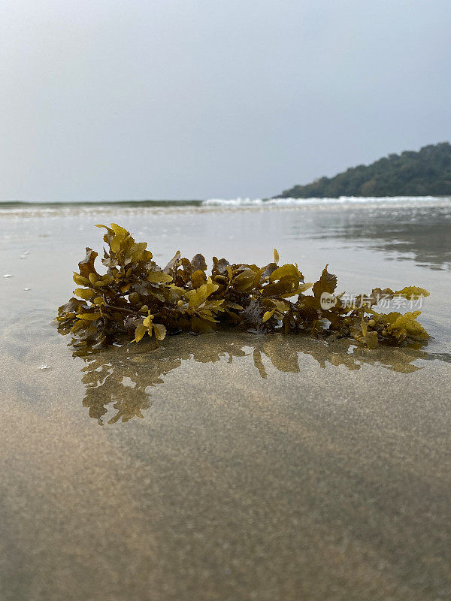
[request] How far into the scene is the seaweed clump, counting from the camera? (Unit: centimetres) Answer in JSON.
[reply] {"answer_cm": 49.4}
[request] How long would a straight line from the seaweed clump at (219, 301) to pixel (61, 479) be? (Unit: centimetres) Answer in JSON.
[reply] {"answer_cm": 20.9}
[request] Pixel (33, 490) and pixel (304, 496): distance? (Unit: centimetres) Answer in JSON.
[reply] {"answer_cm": 12.2}
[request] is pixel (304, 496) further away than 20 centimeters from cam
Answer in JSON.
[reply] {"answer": true}
